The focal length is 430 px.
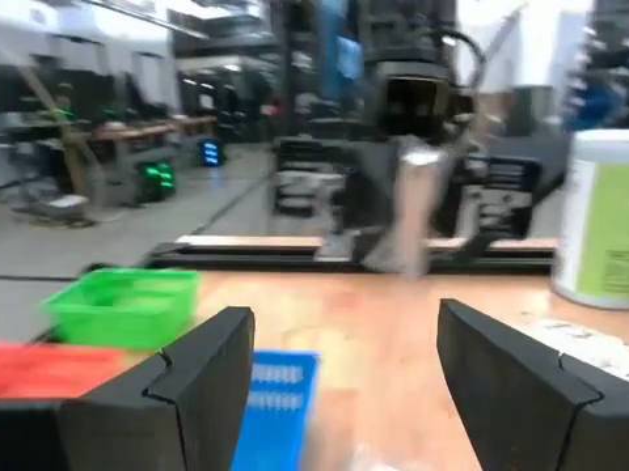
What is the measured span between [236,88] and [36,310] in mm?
4148

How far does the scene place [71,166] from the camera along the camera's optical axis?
165.23 inches

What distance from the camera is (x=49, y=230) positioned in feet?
12.45

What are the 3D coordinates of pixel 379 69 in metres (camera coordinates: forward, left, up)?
(0.327, -0.050, 0.127)

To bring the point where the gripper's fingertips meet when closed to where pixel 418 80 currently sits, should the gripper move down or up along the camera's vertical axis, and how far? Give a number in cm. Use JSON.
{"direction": "up", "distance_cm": 12.6}

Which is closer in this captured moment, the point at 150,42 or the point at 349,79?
the point at 349,79

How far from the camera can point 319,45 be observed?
3.522 feet

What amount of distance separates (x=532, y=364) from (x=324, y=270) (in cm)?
60.2

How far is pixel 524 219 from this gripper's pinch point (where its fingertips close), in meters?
0.23

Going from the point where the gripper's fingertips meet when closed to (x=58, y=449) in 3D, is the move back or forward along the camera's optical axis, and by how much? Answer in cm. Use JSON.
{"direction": "back", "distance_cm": 7.4}

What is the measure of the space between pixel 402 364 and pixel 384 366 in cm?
1.9

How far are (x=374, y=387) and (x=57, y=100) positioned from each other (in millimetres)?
4681

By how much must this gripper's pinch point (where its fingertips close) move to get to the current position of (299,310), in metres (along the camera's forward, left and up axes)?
(0.448, 0.028, -0.079)

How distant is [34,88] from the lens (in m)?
3.95

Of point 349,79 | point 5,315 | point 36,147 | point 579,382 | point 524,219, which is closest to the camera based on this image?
point 579,382

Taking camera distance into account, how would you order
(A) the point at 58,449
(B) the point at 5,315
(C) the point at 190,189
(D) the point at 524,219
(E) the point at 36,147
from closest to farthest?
(A) the point at 58,449 → (D) the point at 524,219 → (B) the point at 5,315 → (E) the point at 36,147 → (C) the point at 190,189

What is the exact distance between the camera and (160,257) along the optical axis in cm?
70.9

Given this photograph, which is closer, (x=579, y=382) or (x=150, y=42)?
(x=579, y=382)

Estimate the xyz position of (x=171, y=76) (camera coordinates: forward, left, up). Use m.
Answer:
(5.503, 1.877, 2.079)

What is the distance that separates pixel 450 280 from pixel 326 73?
0.69m

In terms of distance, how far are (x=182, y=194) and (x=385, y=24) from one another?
4.75 meters

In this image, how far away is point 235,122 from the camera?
19.032 ft

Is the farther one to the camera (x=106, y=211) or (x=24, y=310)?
(x=106, y=211)

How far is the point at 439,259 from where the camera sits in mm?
652

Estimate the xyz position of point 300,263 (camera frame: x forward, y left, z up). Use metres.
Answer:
(0.677, 0.022, -0.045)

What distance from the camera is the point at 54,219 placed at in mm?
3995

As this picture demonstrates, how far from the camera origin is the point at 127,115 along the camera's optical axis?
485.2 cm
